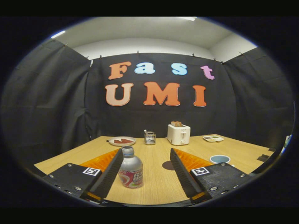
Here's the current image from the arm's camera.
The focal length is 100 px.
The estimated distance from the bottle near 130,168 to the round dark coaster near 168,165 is 22.3 cm.
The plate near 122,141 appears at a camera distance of 72.9 cm.
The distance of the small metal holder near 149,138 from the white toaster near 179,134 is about 20.3 cm.
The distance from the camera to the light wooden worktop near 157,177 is 27.2 cm.
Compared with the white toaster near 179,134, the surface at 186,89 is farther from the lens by 34.1 cm.
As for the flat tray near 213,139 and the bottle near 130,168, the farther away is the flat tray.
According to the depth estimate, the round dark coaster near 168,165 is 36.1 cm from the camera.
